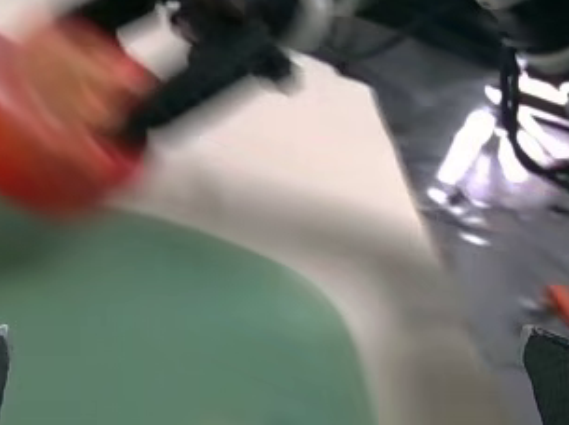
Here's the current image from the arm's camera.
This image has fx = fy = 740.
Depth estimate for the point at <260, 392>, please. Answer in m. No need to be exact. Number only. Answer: 0.29
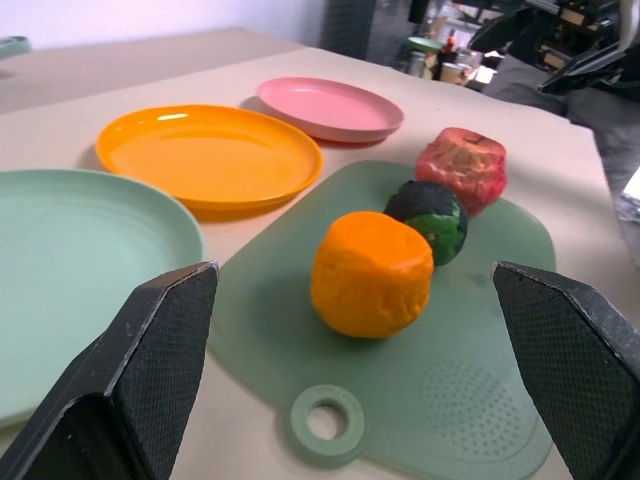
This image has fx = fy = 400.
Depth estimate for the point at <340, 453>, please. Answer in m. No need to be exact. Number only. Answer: 0.17
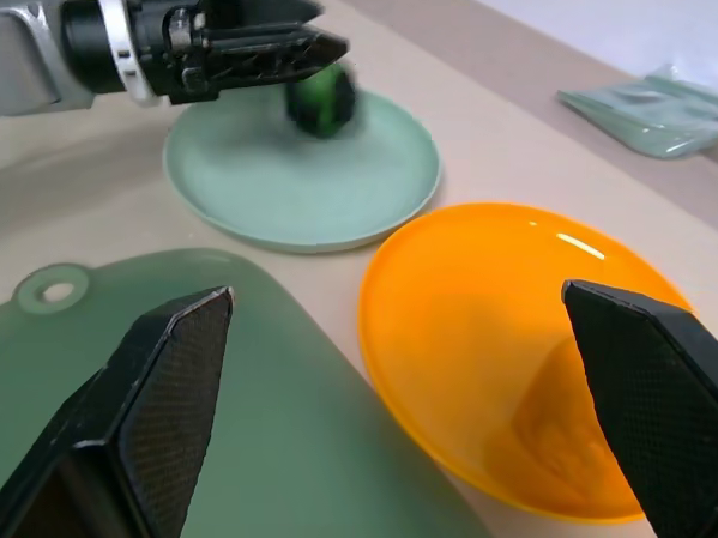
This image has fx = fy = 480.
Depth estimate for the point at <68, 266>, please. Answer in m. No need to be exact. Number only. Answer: 0.27
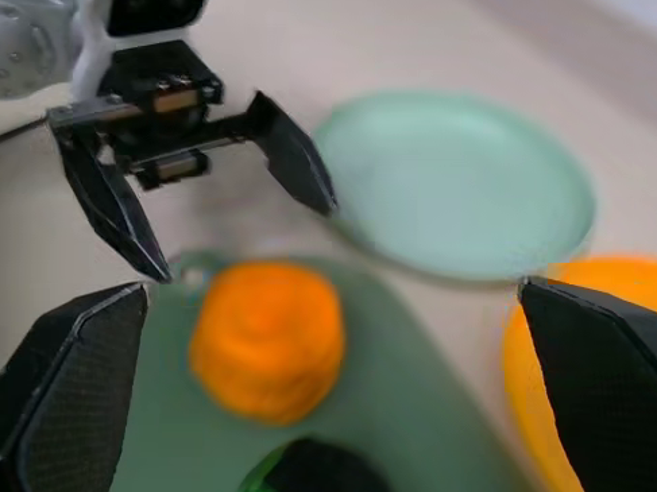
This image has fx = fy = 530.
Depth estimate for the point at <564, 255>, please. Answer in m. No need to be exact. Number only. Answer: 0.35
